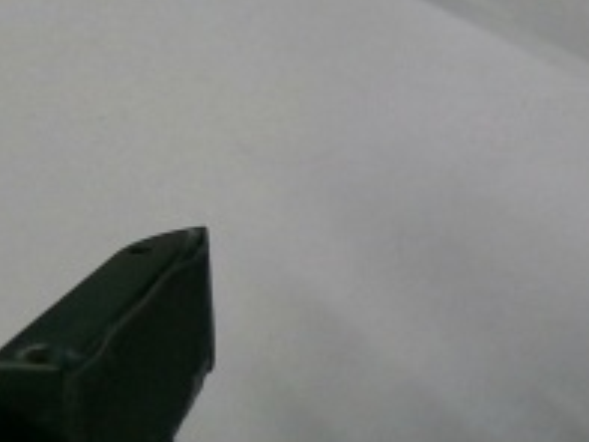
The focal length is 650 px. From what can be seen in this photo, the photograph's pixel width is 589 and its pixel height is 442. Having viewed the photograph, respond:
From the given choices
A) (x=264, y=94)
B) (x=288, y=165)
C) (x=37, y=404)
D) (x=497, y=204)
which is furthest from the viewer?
(x=264, y=94)

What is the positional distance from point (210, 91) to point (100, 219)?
5.2 centimetres

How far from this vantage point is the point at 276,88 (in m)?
0.20

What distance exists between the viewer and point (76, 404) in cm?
6.4

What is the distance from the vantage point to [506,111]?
0.17 metres

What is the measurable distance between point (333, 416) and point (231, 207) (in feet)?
0.21

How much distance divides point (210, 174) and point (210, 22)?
0.07 meters

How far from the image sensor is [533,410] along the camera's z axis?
4.81 inches

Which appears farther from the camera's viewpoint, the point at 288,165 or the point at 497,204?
the point at 288,165

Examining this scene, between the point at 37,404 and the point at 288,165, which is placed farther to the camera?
the point at 288,165

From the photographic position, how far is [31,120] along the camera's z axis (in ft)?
0.69

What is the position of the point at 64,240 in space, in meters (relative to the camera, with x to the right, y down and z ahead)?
(-0.057, 0.005, 0.176)

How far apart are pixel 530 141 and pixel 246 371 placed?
9.3 cm

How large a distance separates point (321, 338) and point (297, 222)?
0.03 m

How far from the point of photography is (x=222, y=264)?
0.16 metres

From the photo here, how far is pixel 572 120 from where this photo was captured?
0.550 ft

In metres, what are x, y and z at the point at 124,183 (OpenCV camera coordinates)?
(-0.045, -0.010, 0.185)

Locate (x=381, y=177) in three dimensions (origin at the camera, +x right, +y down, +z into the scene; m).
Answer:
(0.023, -0.011, 0.168)

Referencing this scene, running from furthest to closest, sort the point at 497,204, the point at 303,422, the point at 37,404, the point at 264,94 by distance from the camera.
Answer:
1. the point at 264,94
2. the point at 497,204
3. the point at 303,422
4. the point at 37,404

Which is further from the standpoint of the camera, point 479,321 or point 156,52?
point 156,52

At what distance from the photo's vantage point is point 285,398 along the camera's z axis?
5.34 inches

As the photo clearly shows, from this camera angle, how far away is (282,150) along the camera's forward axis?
18.1cm

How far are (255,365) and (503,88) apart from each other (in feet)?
0.34
